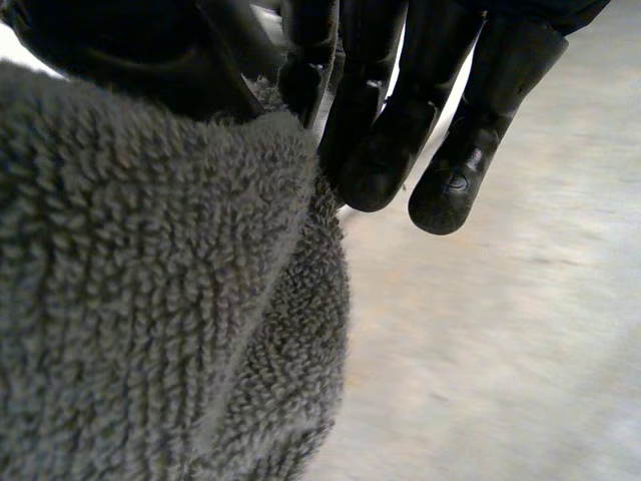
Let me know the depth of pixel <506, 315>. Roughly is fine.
62 centimeters
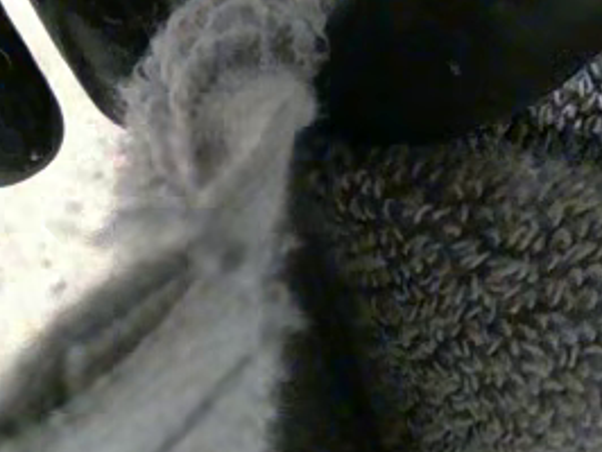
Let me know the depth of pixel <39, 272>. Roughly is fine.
65 centimeters
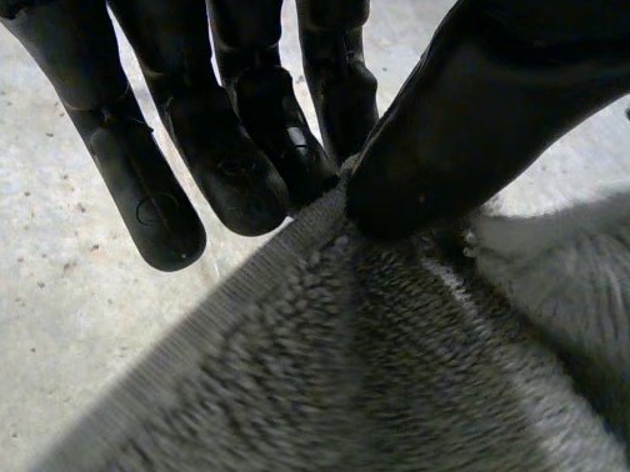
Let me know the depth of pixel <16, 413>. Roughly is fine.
52 centimeters
